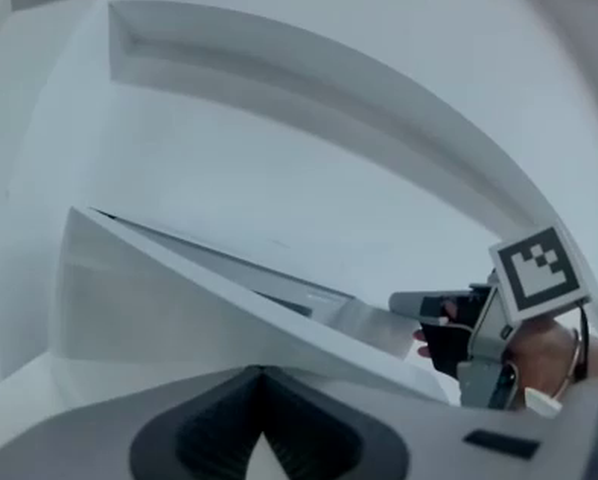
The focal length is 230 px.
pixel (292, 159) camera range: 55.9 centimetres
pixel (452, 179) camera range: 68.2 centimetres
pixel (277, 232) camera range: 55.8 centimetres
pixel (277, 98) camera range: 54.1 centimetres
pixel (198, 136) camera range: 50.3 centimetres
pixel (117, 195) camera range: 46.0 centimetres
